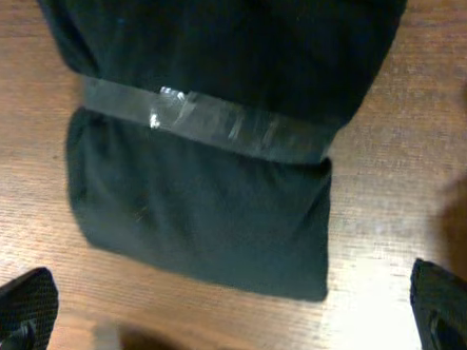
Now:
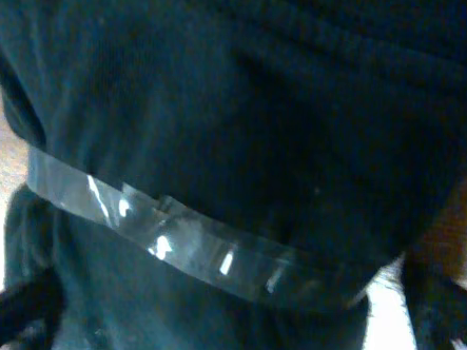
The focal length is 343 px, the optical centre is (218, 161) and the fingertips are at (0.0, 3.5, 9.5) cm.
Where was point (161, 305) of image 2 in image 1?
[192, 174]
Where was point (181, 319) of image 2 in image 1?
[207, 180]
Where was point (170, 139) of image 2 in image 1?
[195, 49]
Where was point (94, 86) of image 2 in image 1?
[141, 20]
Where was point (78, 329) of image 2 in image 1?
[129, 207]
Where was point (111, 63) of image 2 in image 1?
[153, 2]
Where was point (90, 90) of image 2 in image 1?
[138, 22]
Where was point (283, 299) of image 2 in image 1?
[275, 153]
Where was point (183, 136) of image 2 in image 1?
[204, 46]
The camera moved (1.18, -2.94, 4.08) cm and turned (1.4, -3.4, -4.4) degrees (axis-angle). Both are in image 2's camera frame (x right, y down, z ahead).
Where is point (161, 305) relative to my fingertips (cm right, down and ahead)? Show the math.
Match in image 1: (192, 174)
Lens distortion: small
Corrected for the turn = (192, 174) rotated by (-1.4, 3.4, 4.4) degrees = (211, 181)
Shift in y = 181 - 305 = -124 px
Pixels from centre = 181 - 161 = 20 px
Depth = (focal length * move down - pixels from centre * move ahead) / shift = (343 * (-2.94) - 20 * 4.08) / (-124) = (-1008.42 - 81.6) / (-124) = -1090.02 / (-124) = 8.8 cm
Right of the camera = (x - centre x) * depth / focal length = (161 - 218) * 8.8 / 343 = -1.5 cm
Down from the camera = (y - centre y) * depth / focal length = (305 - 161) * 8.8 / 343 = 3.7 cm
Offset = (right, down, depth) - fingertips = (-1.5, 3.7, 8.8) - (0.0, 3.5, 9.5) = (-1.5, 0.2, -0.7) cm
If I closed now, would that point be between the fingertips? yes
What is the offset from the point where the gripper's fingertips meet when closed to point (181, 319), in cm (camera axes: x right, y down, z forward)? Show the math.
Match in image 1: (207, 180)
Lens distortion: small
Corrected for the turn = (207, 180) rotated by (-1.4, 3.4, 4.4) degrees = (226, 188)
Shift in y = 188 - 319 = -131 px
Pixels from centre = 188 - 161 = 27 px
Depth = (focal length * move down - pixels from centre * move ahead) / shift = (343 * (-2.94) - 27 * 4.08) / (-131) = (-1008.42 - 110.16) / (-131) = -1118.58 / (-131) = 8.5 cm
Right of the camera = (x - centre x) * depth / focal length = (181 - 218) * 8.5 / 343 = -0.9 cm
Down from the camera = (y - centre y) * depth / focal length = (319 - 161) * 8.5 / 343 = 3.9 cm
Offset = (right, down, depth) - fingertips = (-0.9, 3.9, 8.5) - (0.0, 3.5, 9.5) = (-0.9, 0.4, -1.0) cm
If I closed now, would that point be between the fingertips? yes
